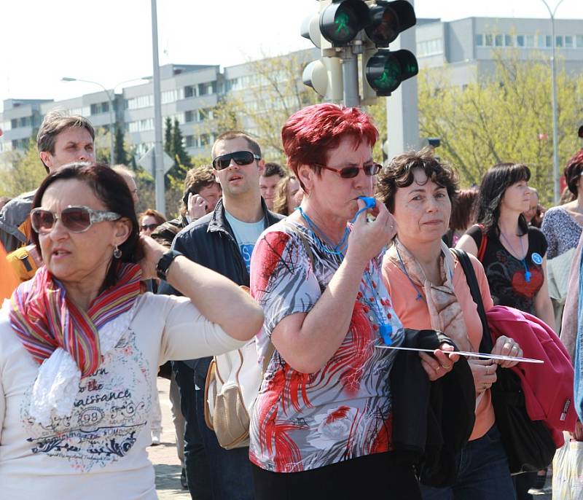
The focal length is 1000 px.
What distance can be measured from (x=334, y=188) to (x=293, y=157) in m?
0.19

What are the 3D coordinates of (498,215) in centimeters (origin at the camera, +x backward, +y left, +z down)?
(-698, -144, -24)

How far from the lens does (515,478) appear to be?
4.86 meters

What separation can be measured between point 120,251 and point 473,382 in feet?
4.72

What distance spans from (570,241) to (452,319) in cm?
381

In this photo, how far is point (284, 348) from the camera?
10.8 feet

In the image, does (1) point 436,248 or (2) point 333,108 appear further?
(1) point 436,248

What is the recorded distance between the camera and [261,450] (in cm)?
344

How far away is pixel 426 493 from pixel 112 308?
5.91 feet

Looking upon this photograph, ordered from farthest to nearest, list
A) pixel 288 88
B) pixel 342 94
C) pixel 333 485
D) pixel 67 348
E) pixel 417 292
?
pixel 288 88, pixel 342 94, pixel 417 292, pixel 333 485, pixel 67 348

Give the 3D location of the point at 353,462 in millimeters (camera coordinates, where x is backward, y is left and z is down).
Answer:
(-3363, -209, 713)

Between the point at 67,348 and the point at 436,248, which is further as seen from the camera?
the point at 436,248

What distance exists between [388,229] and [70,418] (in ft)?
4.14

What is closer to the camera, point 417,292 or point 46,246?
point 46,246

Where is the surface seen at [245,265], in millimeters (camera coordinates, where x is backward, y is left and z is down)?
(-5684, 262, 89)

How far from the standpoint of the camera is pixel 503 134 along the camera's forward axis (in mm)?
40750

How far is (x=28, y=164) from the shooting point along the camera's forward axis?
67938 mm

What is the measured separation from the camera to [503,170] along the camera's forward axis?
7.18 meters

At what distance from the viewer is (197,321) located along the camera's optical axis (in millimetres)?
3080

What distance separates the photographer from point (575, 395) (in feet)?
11.1

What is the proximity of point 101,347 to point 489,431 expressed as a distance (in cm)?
205

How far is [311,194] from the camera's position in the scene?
11.9 feet

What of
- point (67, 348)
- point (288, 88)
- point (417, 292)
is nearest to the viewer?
point (67, 348)
